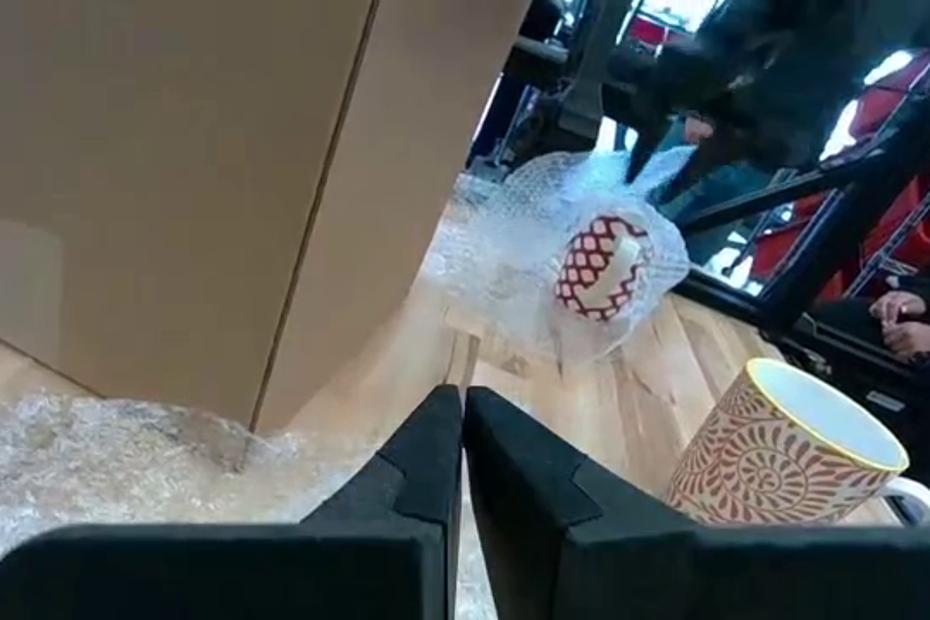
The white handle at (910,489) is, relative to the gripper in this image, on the right.
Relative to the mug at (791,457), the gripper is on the left.
